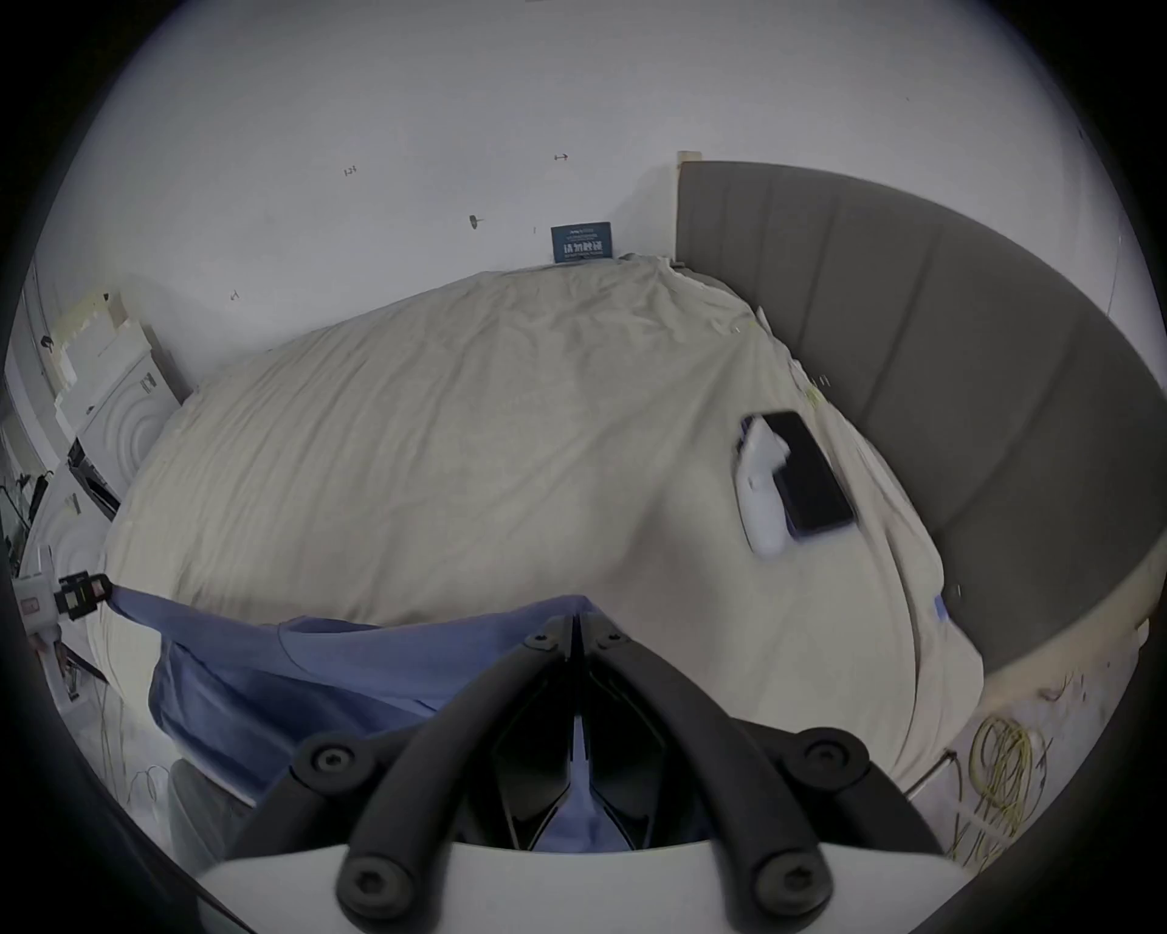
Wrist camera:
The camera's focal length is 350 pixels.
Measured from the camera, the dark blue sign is 35.3 inches away.
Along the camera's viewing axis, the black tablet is 11.4 inches out.
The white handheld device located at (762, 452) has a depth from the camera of 11.6 inches.
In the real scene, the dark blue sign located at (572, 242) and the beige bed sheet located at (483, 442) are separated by 32.3 inches, point to point.
